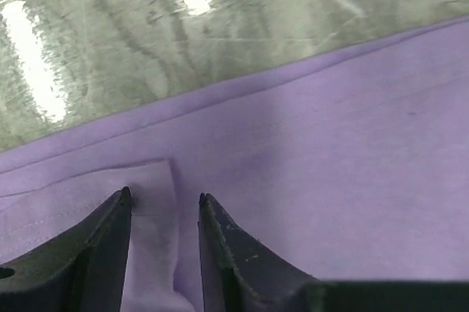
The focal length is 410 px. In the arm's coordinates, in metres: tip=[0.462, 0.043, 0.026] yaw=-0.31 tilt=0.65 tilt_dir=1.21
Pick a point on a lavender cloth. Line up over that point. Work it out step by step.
Lavender cloth: at (363, 158)
Going straight down, the gripper lands at: (164, 192)
Gap right in the image ≈ 0.076 m
Gap up in the image ≈ 0.015 m
Image right, in the arm's axes = (cos(yaw), sin(yaw)) = (cos(-0.31), sin(-0.31)) = (0.952, -0.305)
Image up, in the arm's axes = (-sin(yaw), cos(yaw)) = (0.305, 0.952)
Move = gap right × image right + gap up × image up = 0.076 × (0.952, -0.305) + 0.015 × (0.305, 0.952) = (0.077, -0.009) m
New position = tip + move = (0.462, 0.043) + (0.077, -0.009) = (0.539, 0.034) m
Distance to move = √(0.077² + (-0.009)²) = 0.078 m
Lined up before moving (within 0.02 m)? 0.078 ≥ 0.02, so no
